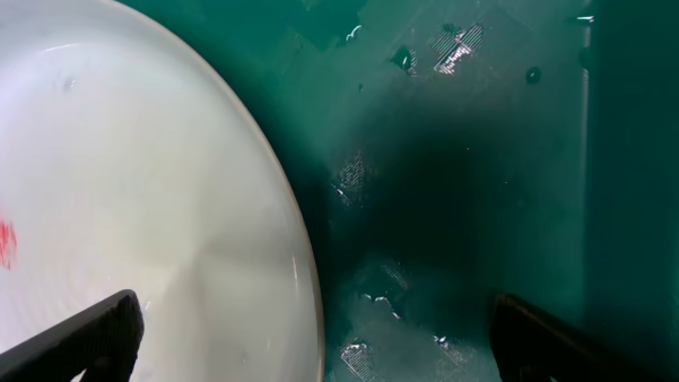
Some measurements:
In this image, the pale round plate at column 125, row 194 sits on the gripper's left.
Relative to the jaws and in their own frame, the wet turquoise tray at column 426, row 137 is 3.0 centimeters to the right, 4.0 centimeters up and 2.3 centimeters forward.
The forward offset of the pale round plate from the gripper's fingertips along the gripper's pointing direction is 3.4 centimeters.
Viewed through the wrist-mounted camera, the pale round plate is displaced vertically from the gripper's boresight by 1.6 centimeters up.
